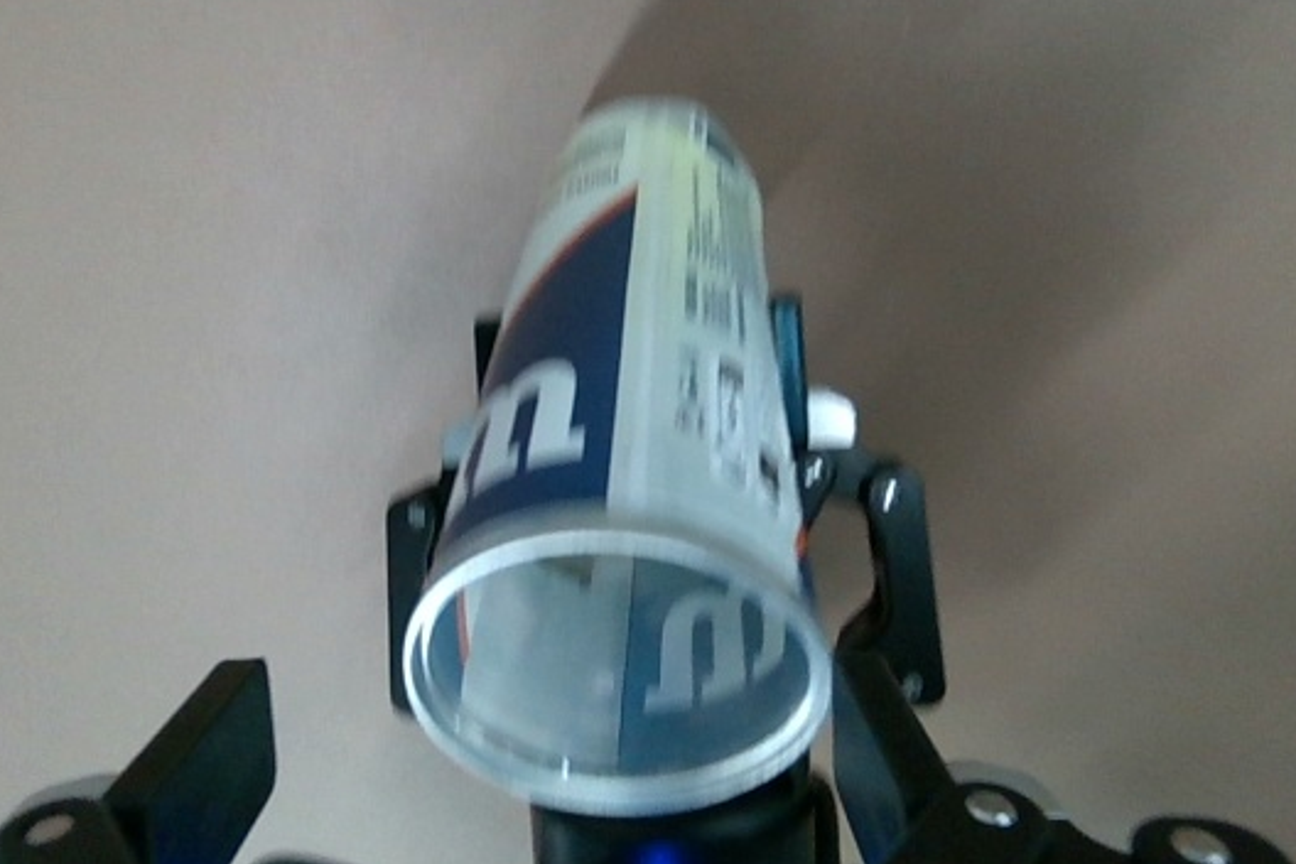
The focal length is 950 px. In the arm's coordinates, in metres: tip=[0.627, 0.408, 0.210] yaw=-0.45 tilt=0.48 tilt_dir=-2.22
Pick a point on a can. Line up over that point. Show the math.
Can: pixel (636, 472)
Going straight down, the gripper lands at: (637, 164)
Gap right in the picture ≈ 0.011 m
Gap up in the picture ≈ 0.019 m (as if seen from straight overhead; perspective puts the point's pixel below the landing spot)
Picture right, in the arm's axes = (cos(yaw), sin(yaw)) = (cos(-0.45), sin(-0.45)) = (0.900, -0.435)
Picture up, in the arm's axes = (-sin(yaw), cos(yaw)) = (0.435, 0.900)
Move = gap right × picture right + gap up × picture up = 0.011 × (0.900, -0.435) + 0.019 × (0.435, 0.900) = (0.018, 0.012) m
Goal = tip + move = (0.627, 0.408) + (0.018, 0.012) = (0.645, 0.420) m
Distance to move = √(0.018² + 0.012²) = 0.022 m
Already lined up (within 0.02 m)? 0.022 ≥ 0.02, so no
